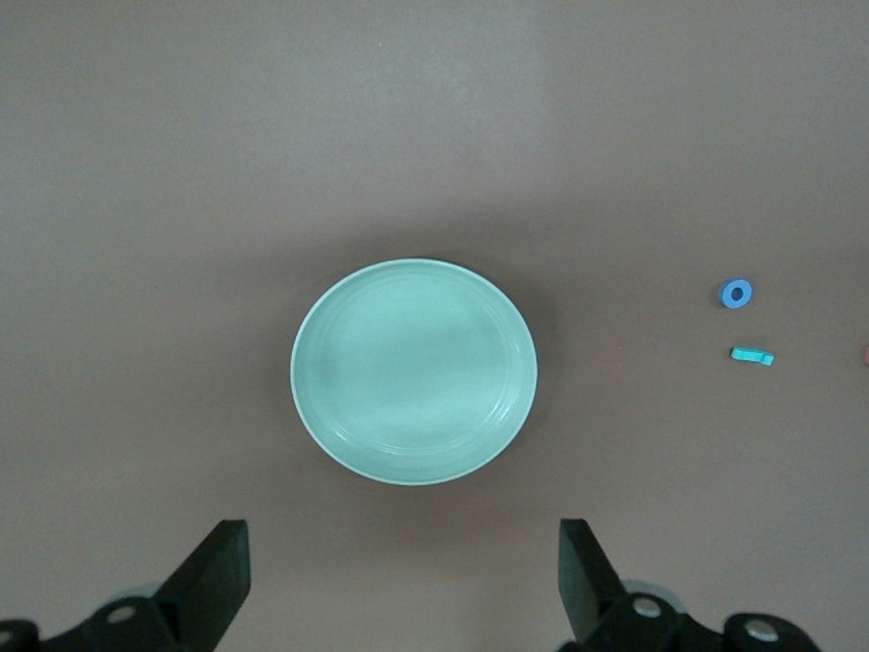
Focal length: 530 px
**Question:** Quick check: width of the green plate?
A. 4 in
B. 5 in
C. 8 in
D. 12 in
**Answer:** C. 8 in

